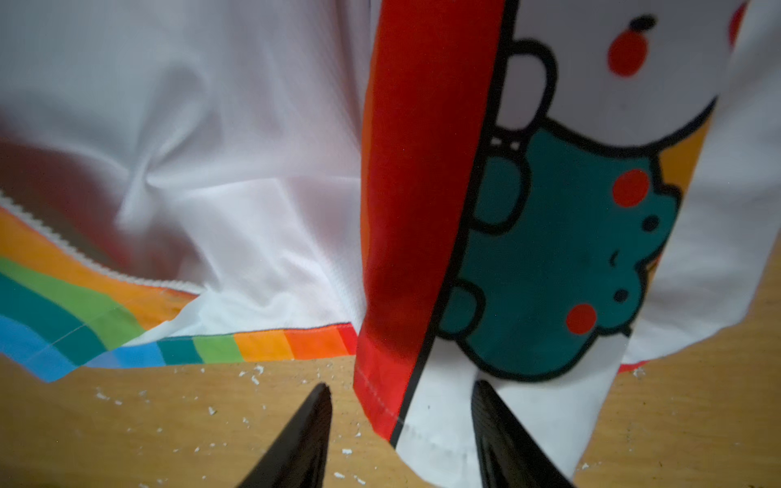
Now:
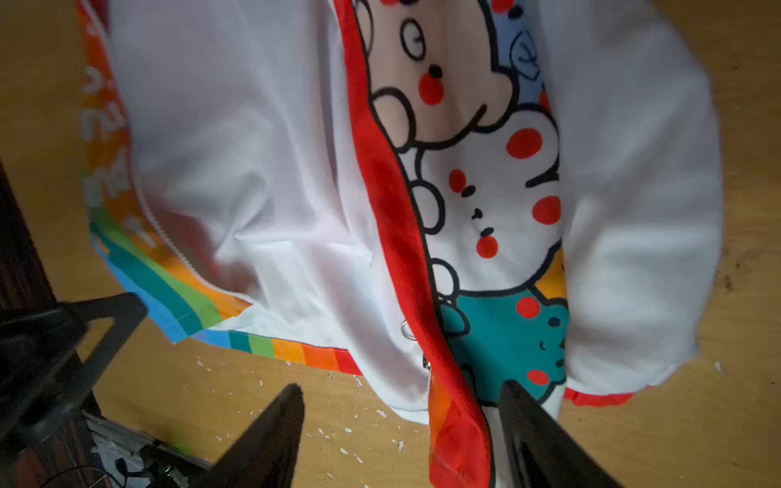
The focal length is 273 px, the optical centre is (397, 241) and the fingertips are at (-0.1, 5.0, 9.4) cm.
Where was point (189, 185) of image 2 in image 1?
[55, 96]
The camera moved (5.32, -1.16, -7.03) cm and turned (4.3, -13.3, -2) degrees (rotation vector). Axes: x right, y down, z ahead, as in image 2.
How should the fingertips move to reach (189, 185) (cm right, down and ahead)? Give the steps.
In image 1: (55, 96)
Lens distortion: small
With the camera's turn undone = (55, 96) rotated by (-4.3, 13.3, 2) degrees = (193, 139)
Parallax in y = 139 − 185 = -46 px
Pixels from centre = 139 − 241 = -102 px
Depth = (focal length × move down − pixels from centre × move ahead) ÷ parallax = (273 × (-1.16) − (-102) × (-7.03)) ÷ (-46) = (-316.68 − 717.06) ÷ (-46) = -1033.74 ÷ (-46) = 22.5 cm
Right of the camera ≈ -17.2 cm
Down from the camera ≈ -4.3 cm
From the fingertips = (right, down, depth) − fingertips = (-17.2, -4.3, 22.5) − (-0.1, 5.0, 9.4) = (-17.1, -9.3, 13.1) cm
Is that point where the fingertips would close? no
